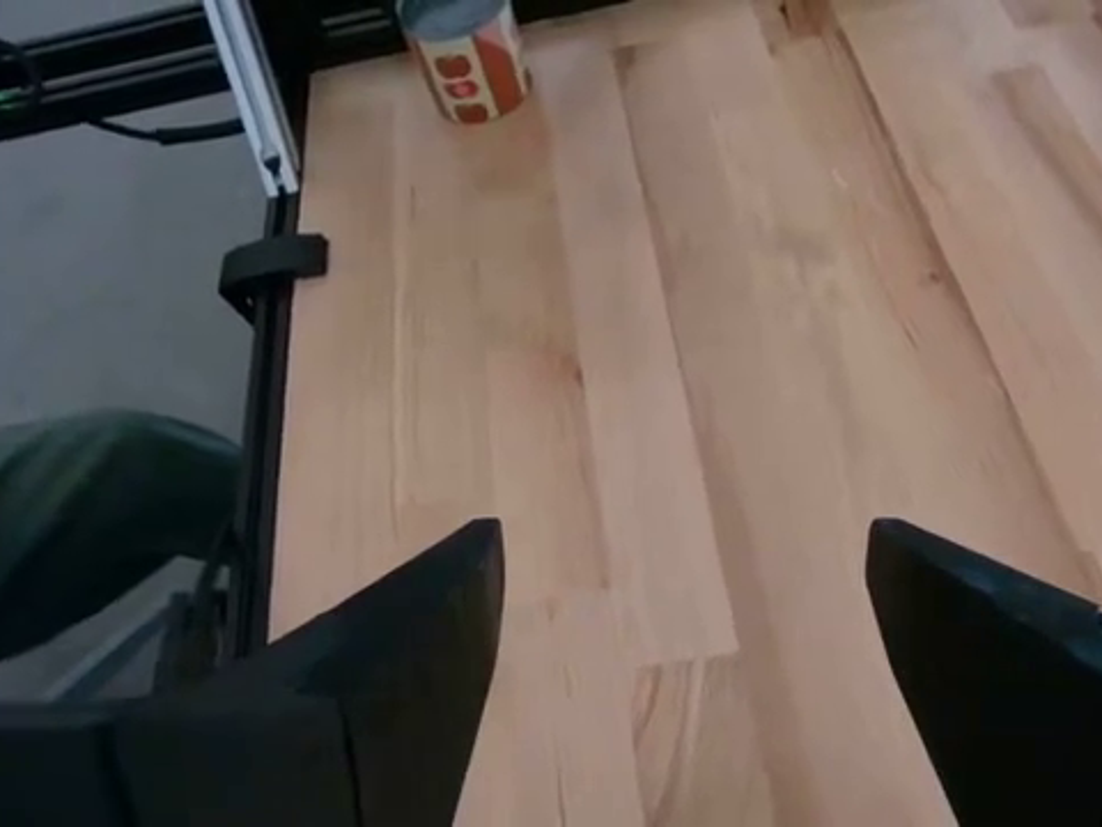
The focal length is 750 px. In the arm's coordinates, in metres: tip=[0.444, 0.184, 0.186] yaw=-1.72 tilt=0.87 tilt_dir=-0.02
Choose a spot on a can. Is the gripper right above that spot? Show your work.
Can: at (464, 42)
Going straight down, the gripper lands at: (730, 717)
Error right in the picture ≈ -0.123 m
Error up in the picture ≈ 0.340 m
Picture right, in the arm's axes = (cos(yaw), sin(yaw)) = (cos(-1.72), sin(-1.72)) = (-0.149, -0.989)
Picture up, in the arm's axes = (-sin(yaw), cos(yaw)) = (0.989, -0.149)
Move = error right · picture right + error up · picture up = -0.123 · (-0.149, -0.989) + 0.340 · (0.989, -0.149) = (0.355, 0.071) m
New position = tip + move = (0.444, 0.184) + (0.355, 0.071) = (0.799, 0.255) m
Distance to move = √(0.355² + 0.071²) = 0.362 m
Lined up (within 0.02 m)? 0.362 ≥ 0.02, so no
